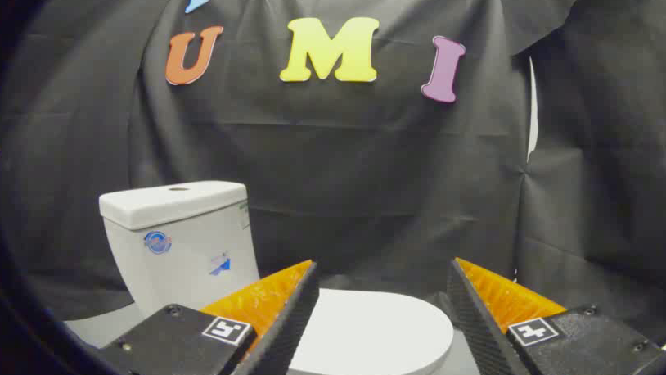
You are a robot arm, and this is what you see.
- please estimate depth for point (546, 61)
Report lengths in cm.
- roughly 62.2 centimetres
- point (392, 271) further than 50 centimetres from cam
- yes
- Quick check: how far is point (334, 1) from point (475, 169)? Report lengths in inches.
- roughly 42.0 inches
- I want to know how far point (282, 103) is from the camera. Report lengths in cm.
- roughly 100.3 centimetres
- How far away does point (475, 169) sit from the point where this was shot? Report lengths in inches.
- roughly 40.3 inches
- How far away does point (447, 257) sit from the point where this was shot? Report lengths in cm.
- roughly 112.7 centimetres
